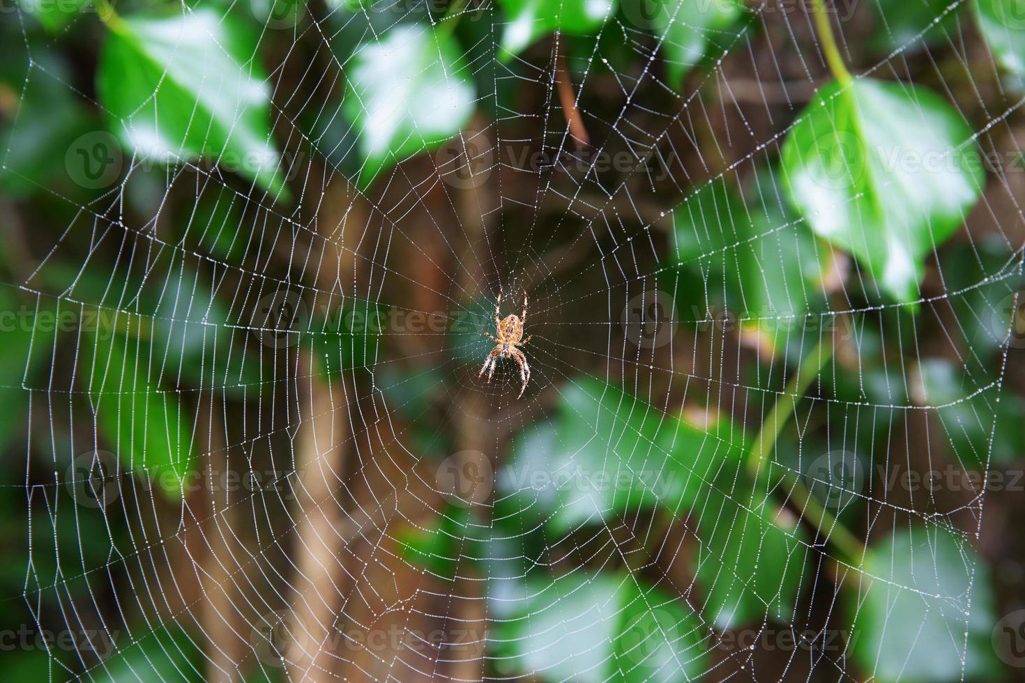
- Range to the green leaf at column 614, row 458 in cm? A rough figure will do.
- The z-distance from the camera to the green leaf at column 614, row 458 is 25 cm.
